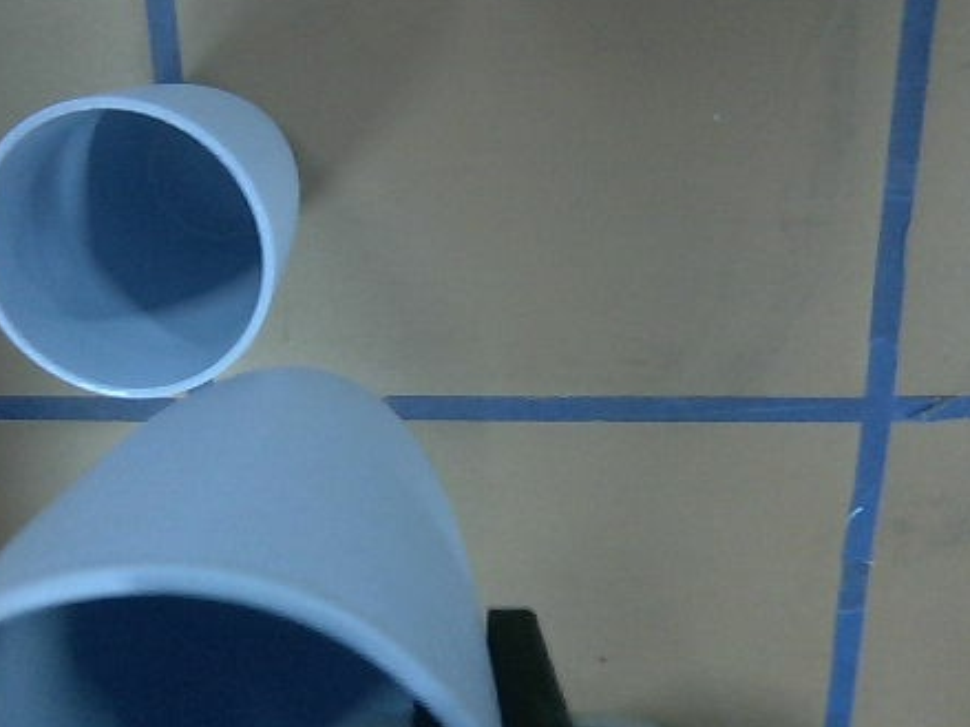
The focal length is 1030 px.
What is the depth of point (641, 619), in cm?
39.2
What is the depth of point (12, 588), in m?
0.120
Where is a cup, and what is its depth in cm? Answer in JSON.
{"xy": [133, 213], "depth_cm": 33.7}
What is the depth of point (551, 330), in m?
0.357
